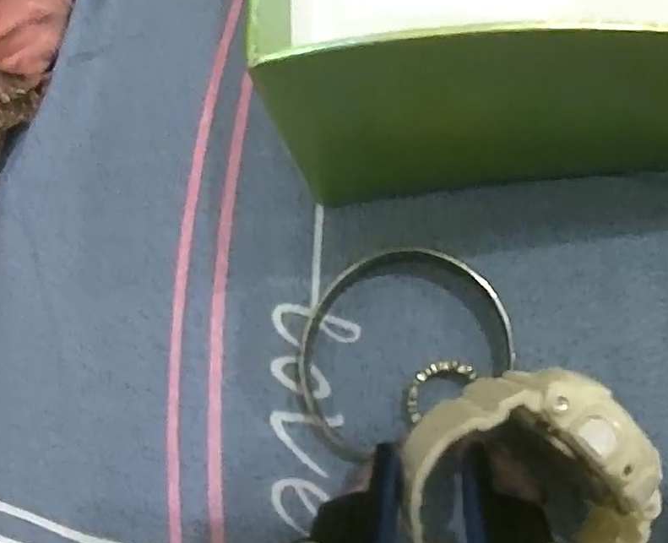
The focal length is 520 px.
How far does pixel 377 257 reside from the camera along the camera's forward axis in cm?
14.6

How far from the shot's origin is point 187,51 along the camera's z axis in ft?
0.60

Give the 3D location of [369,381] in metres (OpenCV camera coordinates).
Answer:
(0.009, 0.030, 0.139)

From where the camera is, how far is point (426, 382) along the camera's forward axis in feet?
0.45

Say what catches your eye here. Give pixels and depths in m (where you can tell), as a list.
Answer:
- blue bedspread (89,296): 0.163 m
- cream watch (537,457)

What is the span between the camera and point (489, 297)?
139mm

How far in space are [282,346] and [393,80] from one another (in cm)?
8.1

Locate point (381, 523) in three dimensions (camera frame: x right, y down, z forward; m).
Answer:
(0.007, 0.045, 0.084)

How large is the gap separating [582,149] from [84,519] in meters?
0.19

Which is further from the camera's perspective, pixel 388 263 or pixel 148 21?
pixel 148 21

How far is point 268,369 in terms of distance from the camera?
145 millimetres

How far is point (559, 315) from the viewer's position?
0.13m

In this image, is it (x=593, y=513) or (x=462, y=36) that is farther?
(x=593, y=513)

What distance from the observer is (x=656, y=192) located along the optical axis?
0.14 m

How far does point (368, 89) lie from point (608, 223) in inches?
3.41

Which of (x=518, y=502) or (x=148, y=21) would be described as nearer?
(x=518, y=502)

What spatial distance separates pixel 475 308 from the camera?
0.456 ft

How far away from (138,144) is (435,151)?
0.360ft
